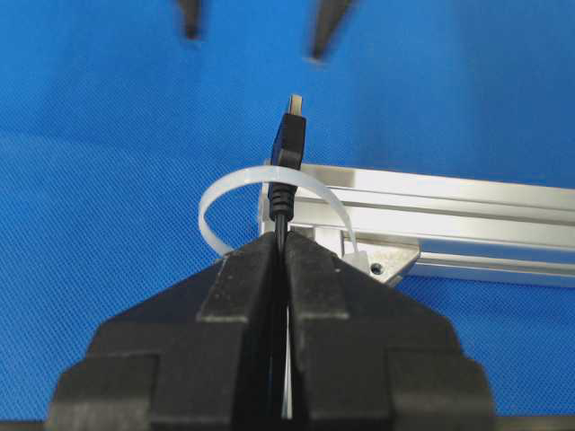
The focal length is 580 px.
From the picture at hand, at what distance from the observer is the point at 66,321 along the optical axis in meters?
0.203

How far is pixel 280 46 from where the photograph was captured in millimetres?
298

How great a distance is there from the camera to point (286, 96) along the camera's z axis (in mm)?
278

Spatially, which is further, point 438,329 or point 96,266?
point 96,266

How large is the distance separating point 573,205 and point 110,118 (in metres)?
0.194

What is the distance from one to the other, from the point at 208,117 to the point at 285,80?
45 mm

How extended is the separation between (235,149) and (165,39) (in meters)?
0.079

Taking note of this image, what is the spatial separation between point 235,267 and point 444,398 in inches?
2.18

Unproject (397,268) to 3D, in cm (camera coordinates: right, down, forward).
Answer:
(4.0, 1.6, 20.3)

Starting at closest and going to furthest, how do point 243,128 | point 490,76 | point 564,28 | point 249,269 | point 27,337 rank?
1. point 249,269
2. point 27,337
3. point 243,128
4. point 490,76
5. point 564,28

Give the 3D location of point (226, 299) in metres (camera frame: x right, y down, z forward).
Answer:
(-0.010, 0.013, 0.103)

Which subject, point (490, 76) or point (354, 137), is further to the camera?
point (490, 76)

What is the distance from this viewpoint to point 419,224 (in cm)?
20.8

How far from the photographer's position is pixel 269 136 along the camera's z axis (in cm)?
26.2

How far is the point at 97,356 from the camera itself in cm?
8.1

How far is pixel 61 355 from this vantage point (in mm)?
196

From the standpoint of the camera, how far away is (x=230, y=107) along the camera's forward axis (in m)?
0.270

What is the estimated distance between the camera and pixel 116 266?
21.7cm

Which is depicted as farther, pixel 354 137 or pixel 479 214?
pixel 354 137

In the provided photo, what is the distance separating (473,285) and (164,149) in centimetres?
14.0

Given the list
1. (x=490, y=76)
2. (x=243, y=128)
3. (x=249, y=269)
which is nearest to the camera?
(x=249, y=269)

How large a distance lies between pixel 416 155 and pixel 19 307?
0.577 ft

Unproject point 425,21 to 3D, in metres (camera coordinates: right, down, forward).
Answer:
(0.079, -0.113, 0.326)
